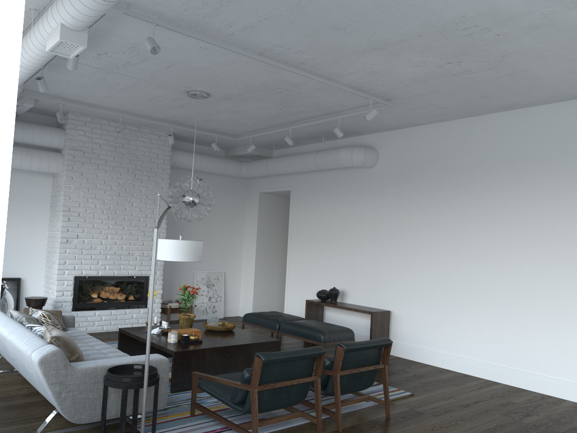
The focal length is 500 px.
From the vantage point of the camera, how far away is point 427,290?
668cm

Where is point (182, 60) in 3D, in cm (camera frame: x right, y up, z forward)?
(-104, 153, 490)

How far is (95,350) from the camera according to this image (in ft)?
15.3

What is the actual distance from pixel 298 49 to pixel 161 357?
9.45 feet

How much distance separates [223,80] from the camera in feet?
17.9

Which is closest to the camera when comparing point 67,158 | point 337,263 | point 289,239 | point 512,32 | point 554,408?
point 512,32

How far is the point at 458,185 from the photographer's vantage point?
6.45m

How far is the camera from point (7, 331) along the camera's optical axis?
415cm

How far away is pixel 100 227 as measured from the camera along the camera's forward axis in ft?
24.7

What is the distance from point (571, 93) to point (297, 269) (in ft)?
16.3

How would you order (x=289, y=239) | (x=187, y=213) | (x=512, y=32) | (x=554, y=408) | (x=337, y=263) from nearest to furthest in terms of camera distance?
1. (x=512, y=32)
2. (x=554, y=408)
3. (x=187, y=213)
4. (x=337, y=263)
5. (x=289, y=239)

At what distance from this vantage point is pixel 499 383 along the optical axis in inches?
228

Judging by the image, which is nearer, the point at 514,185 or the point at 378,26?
the point at 378,26

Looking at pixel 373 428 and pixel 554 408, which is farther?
pixel 554 408

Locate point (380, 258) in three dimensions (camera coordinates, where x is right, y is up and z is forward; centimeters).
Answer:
(135, -61, 732)

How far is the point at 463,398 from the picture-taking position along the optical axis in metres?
5.11

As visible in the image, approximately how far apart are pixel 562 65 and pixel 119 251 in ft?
20.7

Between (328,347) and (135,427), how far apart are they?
407cm

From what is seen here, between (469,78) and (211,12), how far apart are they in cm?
266

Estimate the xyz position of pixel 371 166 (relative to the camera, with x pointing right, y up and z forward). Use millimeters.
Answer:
(1240, 758, 7509)

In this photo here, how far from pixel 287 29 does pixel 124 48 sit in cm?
165

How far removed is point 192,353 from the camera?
488 centimetres

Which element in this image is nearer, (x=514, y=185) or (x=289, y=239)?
(x=514, y=185)
